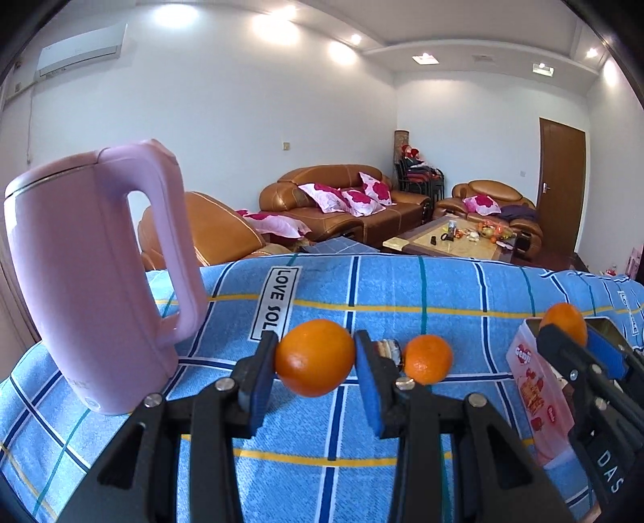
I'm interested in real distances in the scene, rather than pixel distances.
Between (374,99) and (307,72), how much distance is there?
4.702ft

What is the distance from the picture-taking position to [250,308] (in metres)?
0.253

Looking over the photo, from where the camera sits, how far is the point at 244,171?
2148 millimetres

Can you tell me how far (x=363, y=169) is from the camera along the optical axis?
299.0 cm

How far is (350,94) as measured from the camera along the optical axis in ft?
8.971

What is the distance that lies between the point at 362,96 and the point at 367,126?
1.633 feet

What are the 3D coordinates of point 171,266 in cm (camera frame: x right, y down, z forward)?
(-10.2, -0.6, 15.5)

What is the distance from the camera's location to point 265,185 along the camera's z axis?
234.5 cm

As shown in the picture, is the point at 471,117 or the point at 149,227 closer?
the point at 149,227

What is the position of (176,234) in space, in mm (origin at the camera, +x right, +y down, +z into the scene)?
(-92, -27, 146)

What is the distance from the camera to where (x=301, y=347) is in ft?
0.333

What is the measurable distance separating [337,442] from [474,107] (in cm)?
457.9

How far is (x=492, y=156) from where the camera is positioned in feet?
9.169

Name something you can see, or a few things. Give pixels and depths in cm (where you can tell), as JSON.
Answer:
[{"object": "blue checked cloth", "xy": [423, 290], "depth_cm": 24.8}, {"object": "pink kettle", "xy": [93, 278]}]

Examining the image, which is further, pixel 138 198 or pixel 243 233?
pixel 138 198

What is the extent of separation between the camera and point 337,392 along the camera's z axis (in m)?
0.189

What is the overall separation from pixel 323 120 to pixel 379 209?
1.336m

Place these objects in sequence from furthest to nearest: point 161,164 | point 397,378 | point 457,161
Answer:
point 457,161 > point 161,164 > point 397,378
